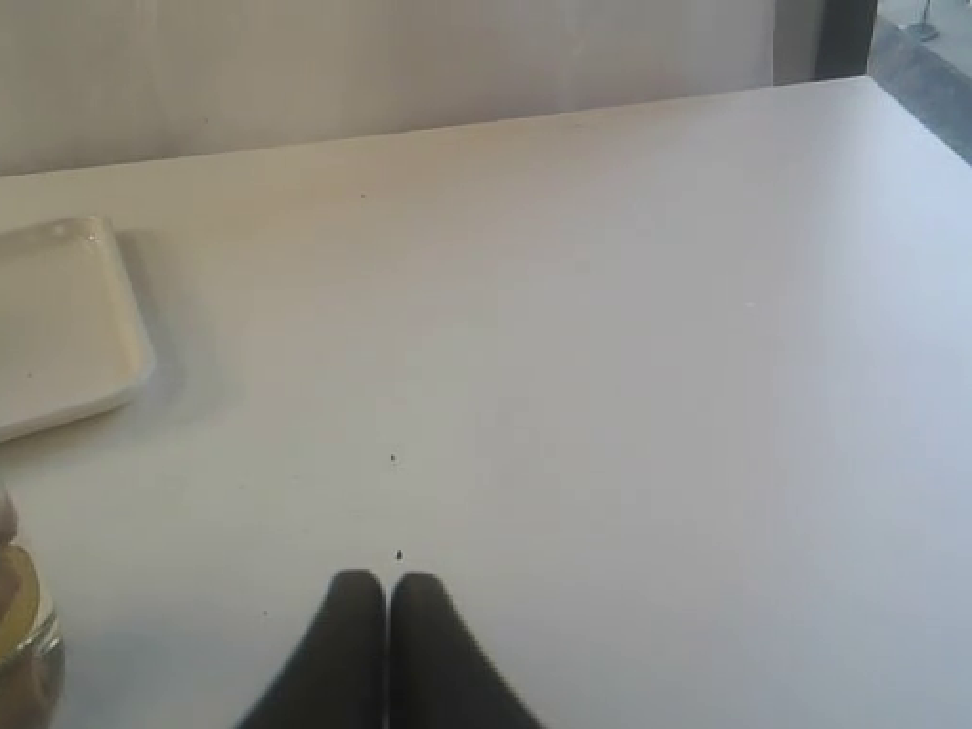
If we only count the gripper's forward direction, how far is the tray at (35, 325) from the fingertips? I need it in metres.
I'd say 0.394 m.

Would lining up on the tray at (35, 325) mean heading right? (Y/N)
N

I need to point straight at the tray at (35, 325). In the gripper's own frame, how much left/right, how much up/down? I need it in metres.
Move the gripper 0.179 m left and 0.058 m down.

